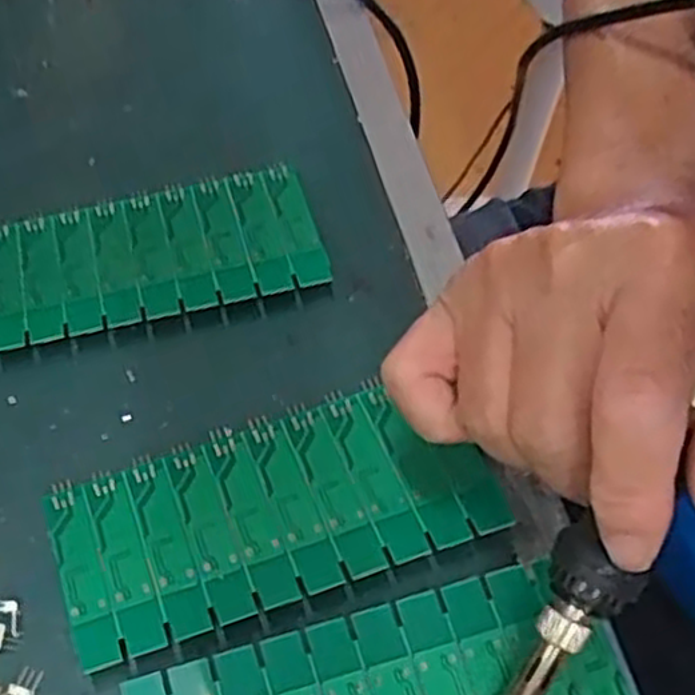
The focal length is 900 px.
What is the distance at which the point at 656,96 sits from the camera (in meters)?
0.313

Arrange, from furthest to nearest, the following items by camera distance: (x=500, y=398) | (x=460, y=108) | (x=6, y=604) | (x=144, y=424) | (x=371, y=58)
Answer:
(x=460, y=108) → (x=371, y=58) → (x=144, y=424) → (x=6, y=604) → (x=500, y=398)

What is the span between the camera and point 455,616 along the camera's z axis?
0.869 ft

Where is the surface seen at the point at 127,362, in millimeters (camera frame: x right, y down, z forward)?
(-79, 5, 315)

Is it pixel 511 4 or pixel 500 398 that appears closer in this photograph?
pixel 500 398

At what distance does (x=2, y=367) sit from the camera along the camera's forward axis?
12.12 inches

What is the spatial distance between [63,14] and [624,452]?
333 mm

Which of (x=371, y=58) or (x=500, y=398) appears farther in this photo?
(x=371, y=58)

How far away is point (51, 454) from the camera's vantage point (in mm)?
300

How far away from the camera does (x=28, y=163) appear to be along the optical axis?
1.201 feet

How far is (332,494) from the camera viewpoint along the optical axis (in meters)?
0.287

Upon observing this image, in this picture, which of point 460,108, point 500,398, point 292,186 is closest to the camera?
point 500,398

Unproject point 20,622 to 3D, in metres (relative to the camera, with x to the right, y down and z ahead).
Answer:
(-0.102, 0.086, 0.265)

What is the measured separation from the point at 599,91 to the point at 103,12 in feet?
0.745

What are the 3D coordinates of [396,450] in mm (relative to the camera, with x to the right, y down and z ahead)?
(16, 34, 297)

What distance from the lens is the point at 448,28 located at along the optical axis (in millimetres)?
1576

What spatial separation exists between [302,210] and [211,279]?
0.159 feet

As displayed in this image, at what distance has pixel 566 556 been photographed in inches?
9.35

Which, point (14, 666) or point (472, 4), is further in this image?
point (472, 4)

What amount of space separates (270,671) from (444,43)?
1.459 meters

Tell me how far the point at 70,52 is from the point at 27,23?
0.029 metres

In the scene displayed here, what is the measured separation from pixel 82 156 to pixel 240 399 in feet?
0.443

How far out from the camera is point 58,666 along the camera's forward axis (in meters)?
0.261
